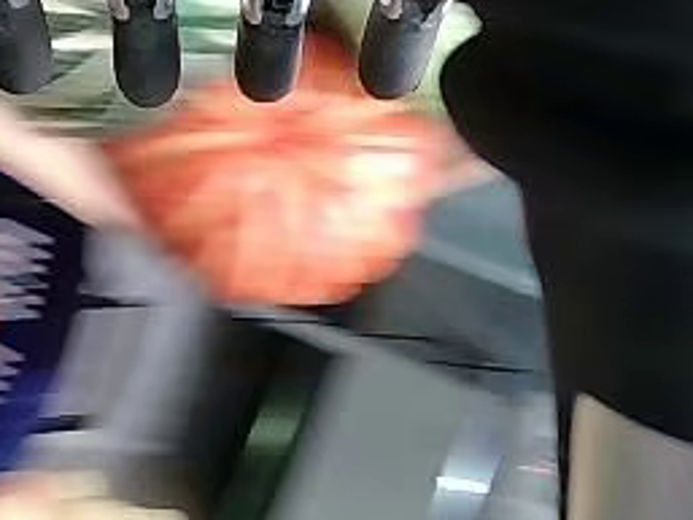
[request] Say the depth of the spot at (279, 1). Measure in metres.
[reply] About 0.151 metres.
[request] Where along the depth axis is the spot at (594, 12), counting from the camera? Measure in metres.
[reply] About 0.057 metres.
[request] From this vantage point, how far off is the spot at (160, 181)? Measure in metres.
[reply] About 0.579 metres.
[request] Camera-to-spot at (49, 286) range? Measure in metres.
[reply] About 0.699 metres.
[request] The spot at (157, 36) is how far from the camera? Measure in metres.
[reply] About 0.170 metres.
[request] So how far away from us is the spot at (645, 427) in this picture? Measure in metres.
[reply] About 0.072 metres.
